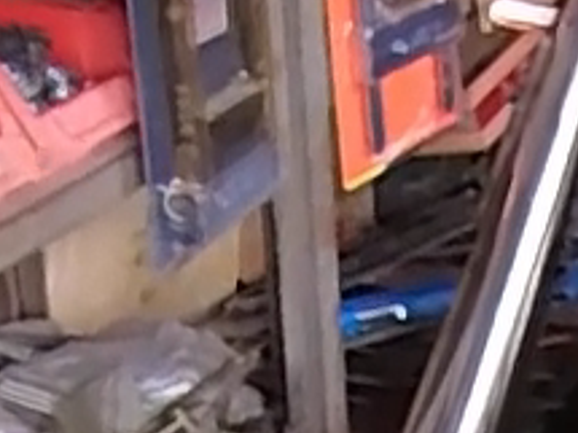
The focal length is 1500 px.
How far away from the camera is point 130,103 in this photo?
0.851 m

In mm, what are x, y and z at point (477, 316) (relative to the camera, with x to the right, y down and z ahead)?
(136, 71, 1112)

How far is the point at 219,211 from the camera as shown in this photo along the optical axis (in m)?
0.903

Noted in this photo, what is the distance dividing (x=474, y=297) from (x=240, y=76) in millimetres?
295

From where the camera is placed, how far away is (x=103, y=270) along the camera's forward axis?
4.460 feet

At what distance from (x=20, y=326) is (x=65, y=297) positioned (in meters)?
0.119

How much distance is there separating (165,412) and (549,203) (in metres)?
0.331

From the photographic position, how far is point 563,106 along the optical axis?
115.6 centimetres

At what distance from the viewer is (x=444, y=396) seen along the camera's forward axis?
1.120m

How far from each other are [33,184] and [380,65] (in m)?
0.337

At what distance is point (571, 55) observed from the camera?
117.1 cm

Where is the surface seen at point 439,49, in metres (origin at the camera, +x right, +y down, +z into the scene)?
(0.108, -0.120, 1.079)

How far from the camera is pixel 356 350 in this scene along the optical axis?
4.257 feet

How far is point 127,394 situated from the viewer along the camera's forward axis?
3.393ft

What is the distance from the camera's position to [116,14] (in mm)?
867

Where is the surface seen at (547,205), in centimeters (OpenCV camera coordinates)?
(19.0, -0.9, 113.0)
